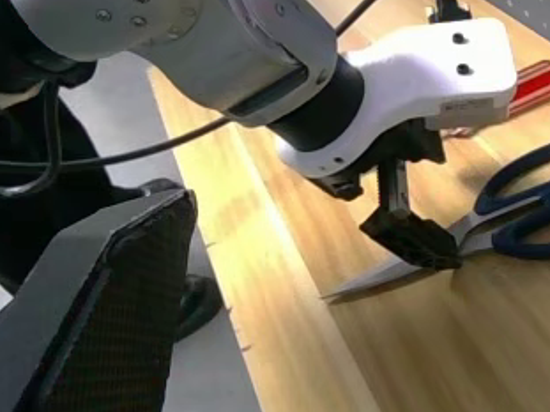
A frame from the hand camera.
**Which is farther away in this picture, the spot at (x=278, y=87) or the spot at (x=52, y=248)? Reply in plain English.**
Out of the spot at (x=278, y=87) and the spot at (x=52, y=248), the one further from the camera is the spot at (x=278, y=87).

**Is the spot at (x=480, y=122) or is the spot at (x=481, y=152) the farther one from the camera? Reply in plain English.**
Out of the spot at (x=480, y=122) and the spot at (x=481, y=152), the one further from the camera is the spot at (x=481, y=152).

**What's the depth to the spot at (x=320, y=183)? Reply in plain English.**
The spot at (x=320, y=183) lies at roughly 0.362 m from the camera.

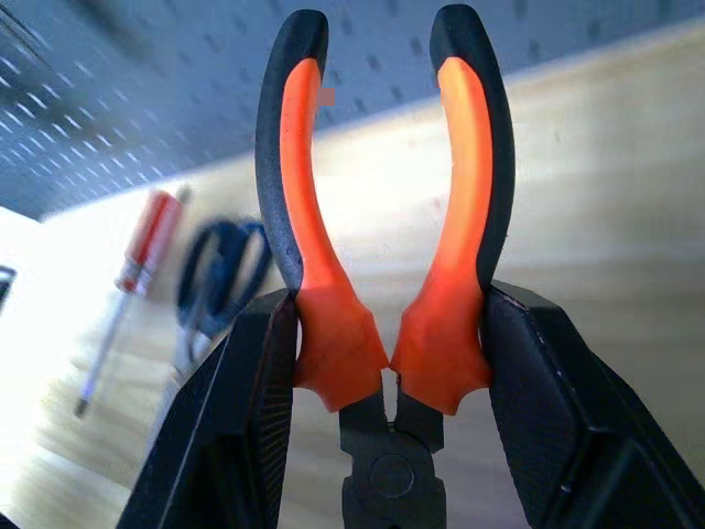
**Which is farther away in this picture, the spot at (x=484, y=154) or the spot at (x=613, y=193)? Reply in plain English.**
Out of the spot at (x=484, y=154) and the spot at (x=613, y=193), the one further from the camera is the spot at (x=613, y=193).

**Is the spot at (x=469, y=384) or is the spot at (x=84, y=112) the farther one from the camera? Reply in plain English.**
Out of the spot at (x=469, y=384) and the spot at (x=84, y=112), the one further from the camera is the spot at (x=84, y=112).

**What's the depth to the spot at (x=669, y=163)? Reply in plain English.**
The spot at (x=669, y=163) lies at roughly 0.156 m from the camera.

